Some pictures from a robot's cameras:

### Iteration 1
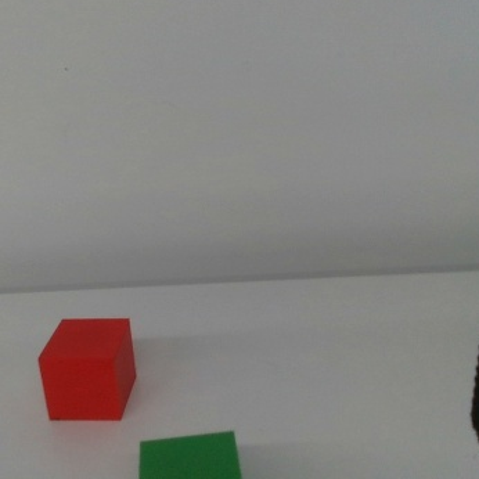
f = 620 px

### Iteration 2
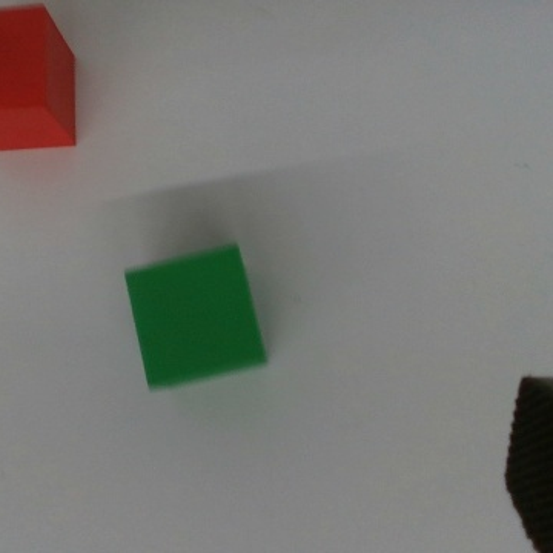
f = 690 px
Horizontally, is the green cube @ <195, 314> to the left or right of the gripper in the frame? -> left
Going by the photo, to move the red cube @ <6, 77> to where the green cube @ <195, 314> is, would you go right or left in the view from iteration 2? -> right
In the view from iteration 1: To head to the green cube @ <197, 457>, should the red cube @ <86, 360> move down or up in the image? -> down
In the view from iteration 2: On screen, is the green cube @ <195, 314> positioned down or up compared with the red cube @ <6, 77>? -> down
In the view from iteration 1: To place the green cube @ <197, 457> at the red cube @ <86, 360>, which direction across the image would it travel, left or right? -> left
